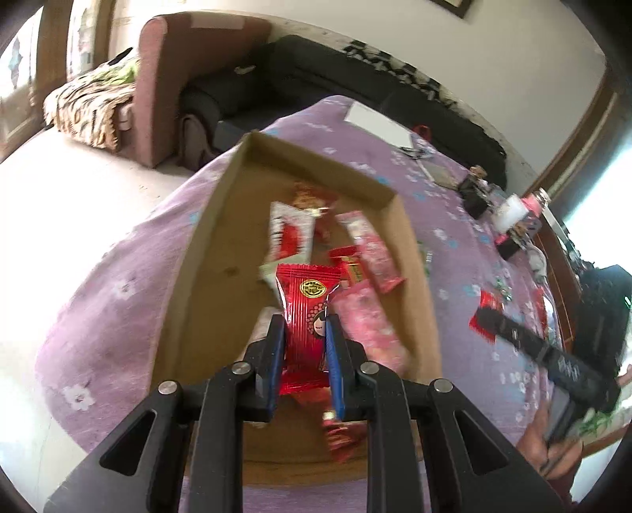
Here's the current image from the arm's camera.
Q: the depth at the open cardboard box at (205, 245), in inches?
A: ~7.2 in
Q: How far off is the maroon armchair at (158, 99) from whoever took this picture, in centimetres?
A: ~82.8 cm
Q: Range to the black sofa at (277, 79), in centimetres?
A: ~120.4 cm
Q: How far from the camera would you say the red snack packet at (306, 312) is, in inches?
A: ~4.6 in
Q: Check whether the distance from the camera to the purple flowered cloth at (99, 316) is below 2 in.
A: no
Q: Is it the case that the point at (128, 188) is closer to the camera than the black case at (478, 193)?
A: no
